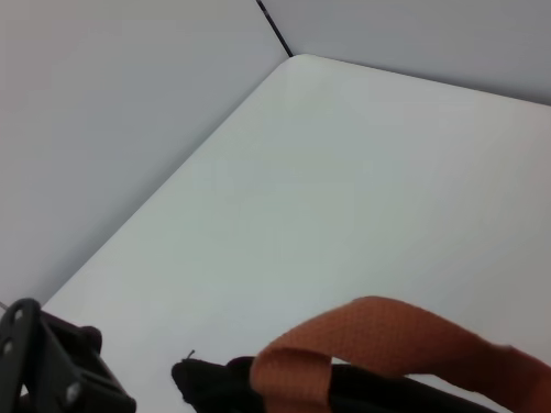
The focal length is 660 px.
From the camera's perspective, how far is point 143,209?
702 mm

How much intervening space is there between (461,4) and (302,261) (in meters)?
0.230

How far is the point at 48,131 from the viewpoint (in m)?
0.633

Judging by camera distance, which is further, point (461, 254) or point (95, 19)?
point (95, 19)

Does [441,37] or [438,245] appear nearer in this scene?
[438,245]

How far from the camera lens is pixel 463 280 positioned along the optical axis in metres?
0.450

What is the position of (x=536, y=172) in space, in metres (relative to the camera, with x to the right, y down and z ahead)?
(0.186, -0.024, 0.480)

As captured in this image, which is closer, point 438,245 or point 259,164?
point 438,245

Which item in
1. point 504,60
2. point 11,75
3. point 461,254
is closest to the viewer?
point 461,254

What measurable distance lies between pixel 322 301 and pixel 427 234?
9.2cm

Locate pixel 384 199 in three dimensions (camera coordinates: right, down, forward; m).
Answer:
(0.088, -0.006, 0.538)

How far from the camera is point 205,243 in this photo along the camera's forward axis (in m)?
0.615

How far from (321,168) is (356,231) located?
9.5 centimetres

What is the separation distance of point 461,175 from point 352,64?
22.4cm

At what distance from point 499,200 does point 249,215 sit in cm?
22.6

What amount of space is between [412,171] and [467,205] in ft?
0.215

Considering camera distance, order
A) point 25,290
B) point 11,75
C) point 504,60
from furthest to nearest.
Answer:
1. point 25,290
2. point 11,75
3. point 504,60

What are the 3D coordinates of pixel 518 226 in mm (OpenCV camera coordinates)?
(165, 14, 457)

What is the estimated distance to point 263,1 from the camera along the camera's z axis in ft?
2.370

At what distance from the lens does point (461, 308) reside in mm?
437

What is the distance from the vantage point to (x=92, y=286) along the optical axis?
65.6 cm

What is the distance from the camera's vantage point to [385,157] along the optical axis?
0.571 m

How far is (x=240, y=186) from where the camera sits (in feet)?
2.119
